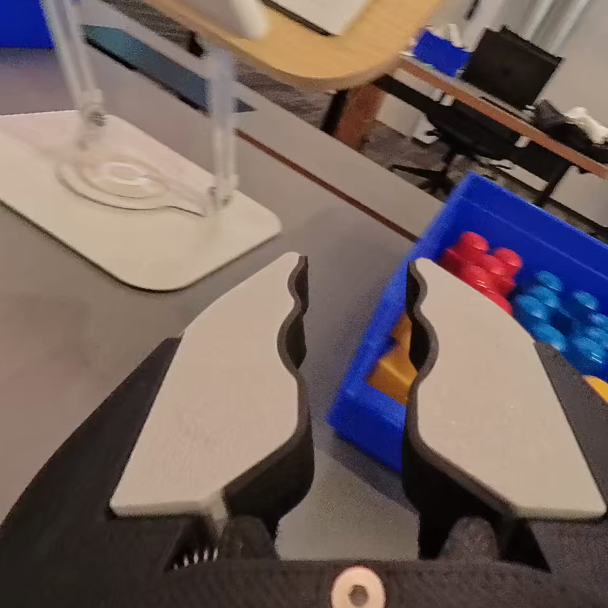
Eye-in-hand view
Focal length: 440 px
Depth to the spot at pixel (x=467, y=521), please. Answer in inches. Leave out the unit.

2.4

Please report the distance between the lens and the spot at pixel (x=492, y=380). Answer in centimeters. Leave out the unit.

8.1

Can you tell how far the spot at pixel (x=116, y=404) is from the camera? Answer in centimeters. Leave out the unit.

8.4

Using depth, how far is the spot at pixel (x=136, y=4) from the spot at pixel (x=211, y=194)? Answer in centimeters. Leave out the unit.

447.3

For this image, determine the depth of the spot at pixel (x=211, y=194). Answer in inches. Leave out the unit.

14.4

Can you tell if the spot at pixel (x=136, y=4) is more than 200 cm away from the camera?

Yes.

